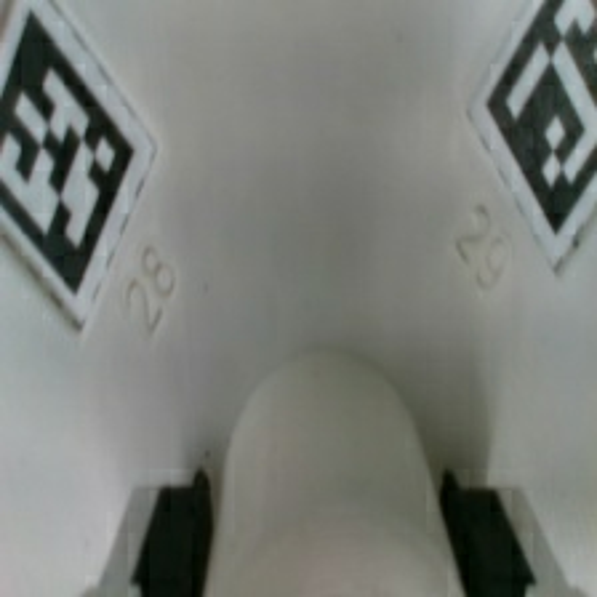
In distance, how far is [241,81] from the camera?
0.074 m

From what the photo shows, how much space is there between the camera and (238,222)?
7.9cm

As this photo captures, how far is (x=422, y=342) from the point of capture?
3.32 inches

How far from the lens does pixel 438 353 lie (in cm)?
8.5

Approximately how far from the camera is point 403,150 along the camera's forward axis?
7.7cm

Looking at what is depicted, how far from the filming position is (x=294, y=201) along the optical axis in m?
0.079

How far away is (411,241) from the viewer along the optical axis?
0.081 m

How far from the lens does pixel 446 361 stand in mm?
85

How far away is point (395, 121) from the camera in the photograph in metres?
0.076
